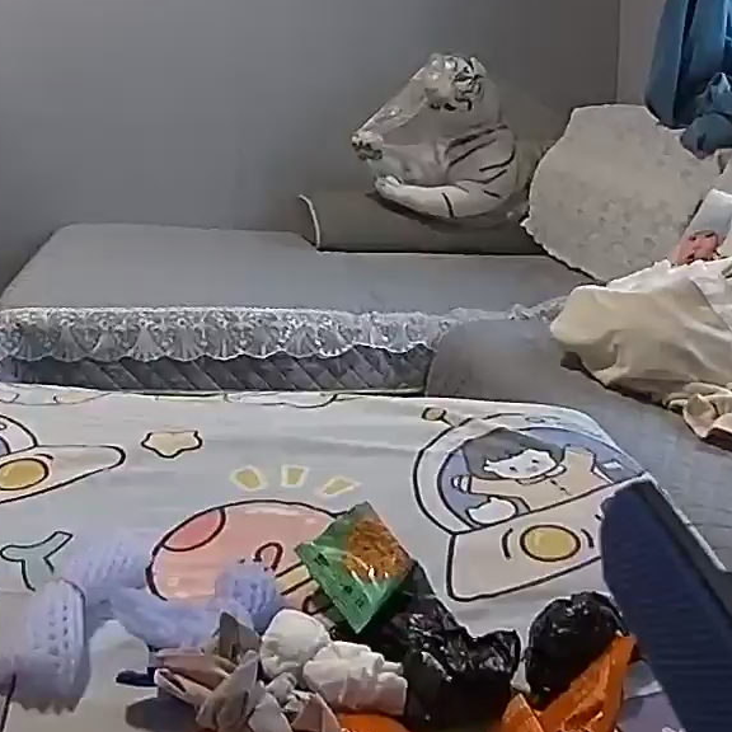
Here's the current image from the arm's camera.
Of the plush tiger and the green packet, the more compact one in real life is the green packet.
The answer for where the green packet is vertically in the image relative to the plush tiger is down.
toward the green packet, the camera-relative depth direction for the plush tiger: closer
